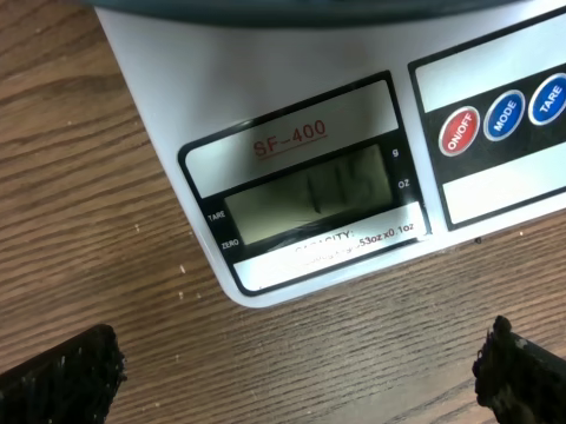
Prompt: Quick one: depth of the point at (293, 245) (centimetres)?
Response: Approximately 12.8 centimetres

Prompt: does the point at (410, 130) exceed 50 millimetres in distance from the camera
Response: Yes

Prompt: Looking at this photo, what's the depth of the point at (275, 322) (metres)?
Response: Approximately 0.152 metres

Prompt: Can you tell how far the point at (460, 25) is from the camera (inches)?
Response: Approximately 4.1 inches

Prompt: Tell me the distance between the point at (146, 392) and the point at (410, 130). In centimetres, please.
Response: Approximately 14.7 centimetres

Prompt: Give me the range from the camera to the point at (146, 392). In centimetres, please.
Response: Approximately 16.3 centimetres

